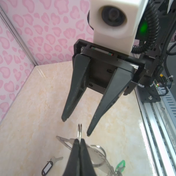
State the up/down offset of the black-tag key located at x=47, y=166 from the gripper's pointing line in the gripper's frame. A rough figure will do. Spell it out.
Down by thirty-two centimetres.
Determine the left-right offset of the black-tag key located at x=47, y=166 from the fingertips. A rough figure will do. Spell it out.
Left by eleven centimetres.
